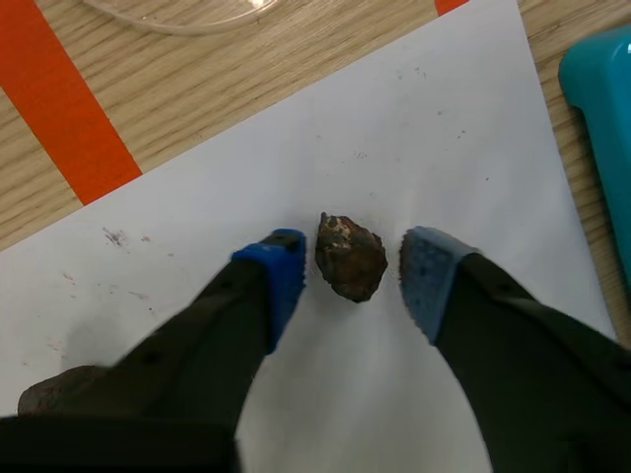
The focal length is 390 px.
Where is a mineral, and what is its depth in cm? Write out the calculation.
Location: (351, 258)
Edges: (315, 244), (382, 273)
Size in pixels = sqrt((382 - 315)**2 + (273 - 244)**2) = 73 px
True size ~ 2.4 cm
Depth = focal length * true size / size in pixels = 390 * 2.4 / 73 = 12.8 cm
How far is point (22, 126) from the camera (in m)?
0.106
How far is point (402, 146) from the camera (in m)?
0.118
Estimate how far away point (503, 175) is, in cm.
12.4
